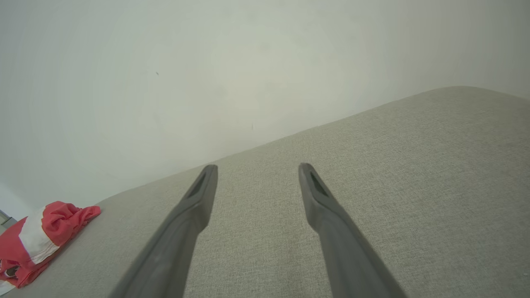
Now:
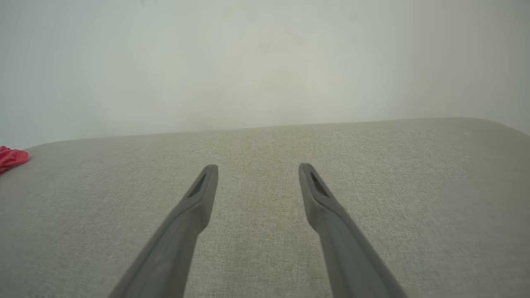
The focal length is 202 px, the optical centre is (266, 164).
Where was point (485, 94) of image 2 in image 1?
[452, 64]
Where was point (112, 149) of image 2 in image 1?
[163, 187]
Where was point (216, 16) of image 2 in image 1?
[214, 69]
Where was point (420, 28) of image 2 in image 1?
[375, 31]
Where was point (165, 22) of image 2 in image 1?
[177, 84]
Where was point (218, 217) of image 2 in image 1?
[251, 208]
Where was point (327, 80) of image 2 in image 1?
[312, 92]
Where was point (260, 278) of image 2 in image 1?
[284, 233]
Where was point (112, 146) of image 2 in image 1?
[161, 185]
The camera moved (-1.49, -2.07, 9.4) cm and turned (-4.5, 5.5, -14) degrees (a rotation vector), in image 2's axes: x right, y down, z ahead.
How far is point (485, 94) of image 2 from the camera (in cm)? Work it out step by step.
Match in image 1: (452, 64)
Lens distortion: too large to triangulate
Depth ≈ 43.0 cm
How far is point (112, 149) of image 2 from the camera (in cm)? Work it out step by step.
Match in image 1: (163, 187)
Lens distortion: small
Without the rotation = (163, 187) rotated by (4.5, -5.5, 14) degrees = (137, 143)
Parallax in x = 137 - 112 = 25 px
Pixels from centre = 137 - 266 = -129 px
Depth = (focal length * move right - pixels from centre * move ahead) / parallax = (202 * (-1.49) - (-129) * 9.4) / 25 = (-300.98 - (-1212.6)) / 25 = 911.62 / 25 = 36.5 cm
